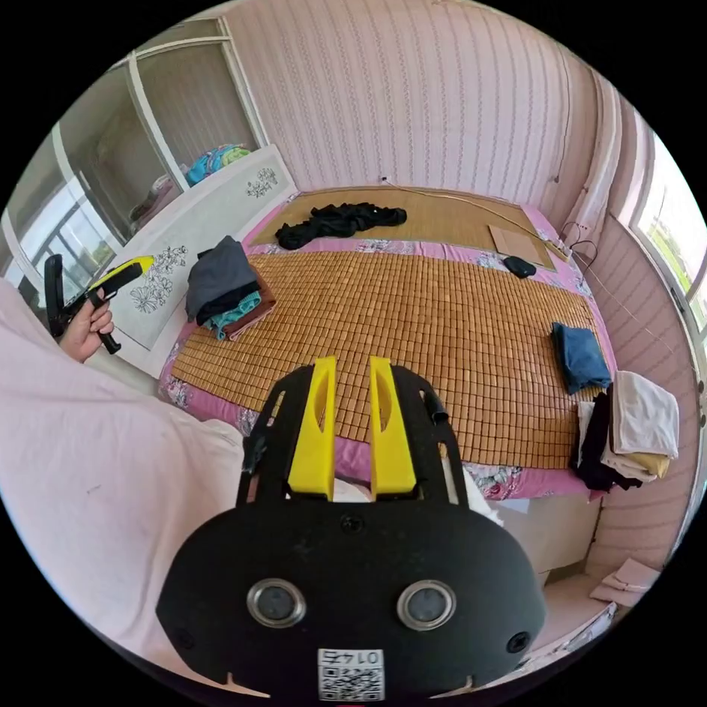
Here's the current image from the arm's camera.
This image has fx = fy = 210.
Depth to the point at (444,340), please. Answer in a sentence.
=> Relative to the camera, the point at (444,340) sits at a depth of 58.7cm.
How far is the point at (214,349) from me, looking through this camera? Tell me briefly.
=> Measured from the camera, the point at (214,349) is 71.1cm away.
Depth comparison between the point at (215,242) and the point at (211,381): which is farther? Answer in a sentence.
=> In terms of distance to the camera, between the point at (215,242) and the point at (211,381) the larger belongs to the point at (215,242).
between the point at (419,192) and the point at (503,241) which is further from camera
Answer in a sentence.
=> Of the point at (419,192) and the point at (503,241), the one farther from the camera is the point at (419,192).
